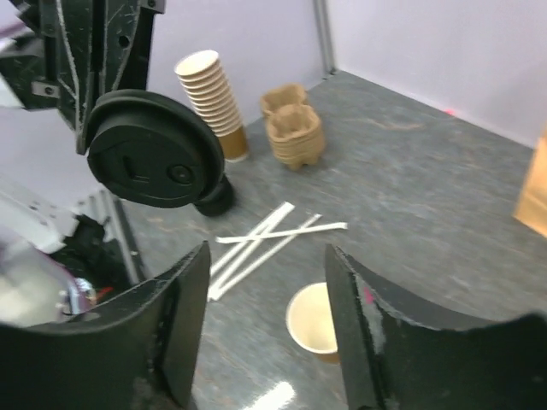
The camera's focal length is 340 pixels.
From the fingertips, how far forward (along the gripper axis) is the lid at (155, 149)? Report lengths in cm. 7.4 centimetres.
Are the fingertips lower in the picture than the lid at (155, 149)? Yes.
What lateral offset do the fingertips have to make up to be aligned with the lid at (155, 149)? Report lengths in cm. Left: 6.7 centimetres.
